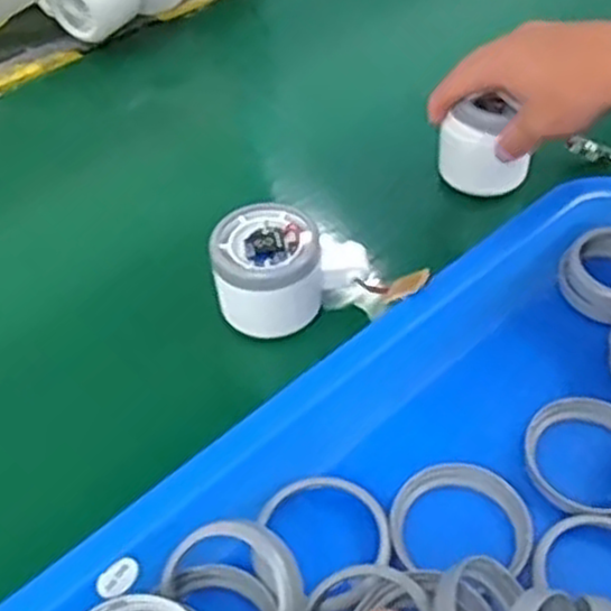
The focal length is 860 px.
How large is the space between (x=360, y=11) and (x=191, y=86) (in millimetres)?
203

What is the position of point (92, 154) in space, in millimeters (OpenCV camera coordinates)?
(-174, -124, 709)

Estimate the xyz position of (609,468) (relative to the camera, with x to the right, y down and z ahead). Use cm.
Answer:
(14.1, 7.6, 39.7)

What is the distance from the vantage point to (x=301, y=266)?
458mm

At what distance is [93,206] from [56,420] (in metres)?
0.188

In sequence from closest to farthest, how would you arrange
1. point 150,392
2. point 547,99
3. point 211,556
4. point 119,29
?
point 211,556 → point 547,99 → point 119,29 → point 150,392

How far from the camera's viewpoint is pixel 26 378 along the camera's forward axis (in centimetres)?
74.8

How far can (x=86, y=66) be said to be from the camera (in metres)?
0.692

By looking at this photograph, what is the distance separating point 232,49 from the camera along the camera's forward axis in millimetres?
776

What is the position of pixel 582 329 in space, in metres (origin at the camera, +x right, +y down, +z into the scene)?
(0.148, 0.013, 0.452)

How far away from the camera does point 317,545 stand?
373 millimetres

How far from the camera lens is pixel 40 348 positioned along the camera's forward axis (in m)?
0.747

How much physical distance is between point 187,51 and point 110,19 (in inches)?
3.57

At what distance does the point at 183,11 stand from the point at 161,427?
369 millimetres

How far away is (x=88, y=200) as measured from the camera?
723 millimetres

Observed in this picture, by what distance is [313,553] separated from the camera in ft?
1.219

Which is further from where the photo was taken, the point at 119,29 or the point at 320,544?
the point at 119,29

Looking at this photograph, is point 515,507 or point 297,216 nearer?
point 515,507

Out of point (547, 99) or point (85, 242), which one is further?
point (85, 242)

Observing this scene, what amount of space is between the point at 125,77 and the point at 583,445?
19.32 inches

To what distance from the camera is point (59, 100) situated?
2.243 feet

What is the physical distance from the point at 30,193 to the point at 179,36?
0.188 m

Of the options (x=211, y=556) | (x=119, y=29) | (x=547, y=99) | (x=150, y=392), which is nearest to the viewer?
(x=211, y=556)
